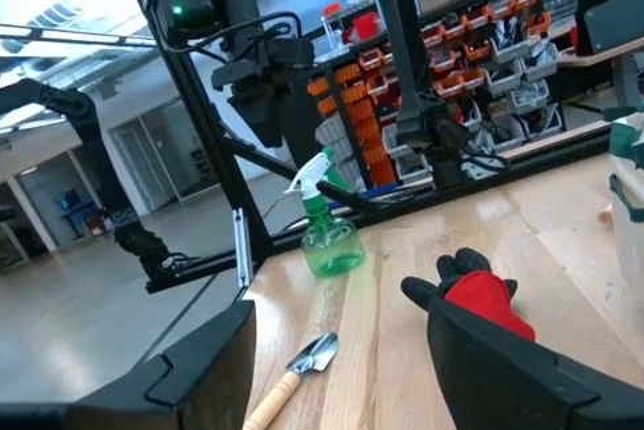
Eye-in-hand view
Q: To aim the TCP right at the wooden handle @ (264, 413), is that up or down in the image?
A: down
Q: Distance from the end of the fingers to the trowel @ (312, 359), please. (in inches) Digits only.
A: 13.8
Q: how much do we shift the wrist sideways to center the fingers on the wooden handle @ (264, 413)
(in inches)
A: left by 1.6
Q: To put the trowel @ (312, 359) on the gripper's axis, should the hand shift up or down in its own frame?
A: down
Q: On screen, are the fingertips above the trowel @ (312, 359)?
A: yes
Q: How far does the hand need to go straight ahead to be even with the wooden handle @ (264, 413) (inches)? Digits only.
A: 8.2
